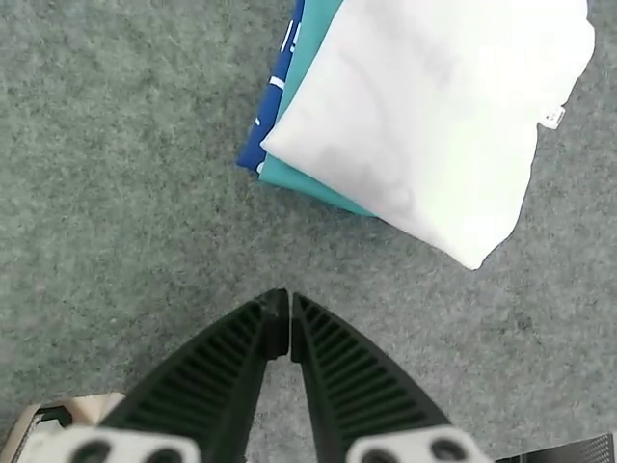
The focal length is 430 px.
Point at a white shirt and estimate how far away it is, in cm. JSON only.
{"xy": [435, 116], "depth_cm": 23.4}
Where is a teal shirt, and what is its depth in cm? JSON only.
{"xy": [308, 181], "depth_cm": 24.3}
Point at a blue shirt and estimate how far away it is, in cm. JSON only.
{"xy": [275, 106], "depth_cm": 24.8}
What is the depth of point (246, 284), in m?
0.27
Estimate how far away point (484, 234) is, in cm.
23.9
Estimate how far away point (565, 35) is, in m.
0.24
